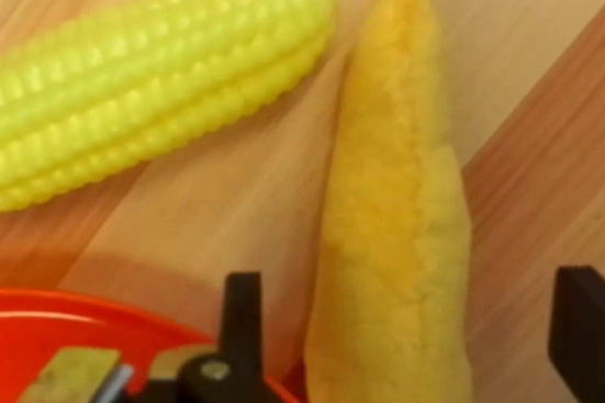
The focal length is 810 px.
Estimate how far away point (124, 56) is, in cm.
15.3
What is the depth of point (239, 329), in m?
0.14
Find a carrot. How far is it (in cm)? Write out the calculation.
Position in the image: (396, 205)
Opposite edges: (320, 224), (470, 223)
Span in pixels = sqrt((470 - 320)**2 + (224 - 223)**2) = 150 px
True span ~ 3.2 cm
Depth = focal length * true span / span in pixels = 810 * 3.2 / 150 = 17.3 cm
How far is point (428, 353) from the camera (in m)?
0.16
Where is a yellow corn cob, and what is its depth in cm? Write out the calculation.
Position in the image: (127, 89)
Opposite edges: (96, 11), (155, 157)
Span in pixels = sqrt((155 - 96)**2 + (157 - 11)**2) = 157 px
True span ~ 3.1 cm
Depth = focal length * true span / span in pixels = 810 * 3.1 / 157 = 16.0 cm
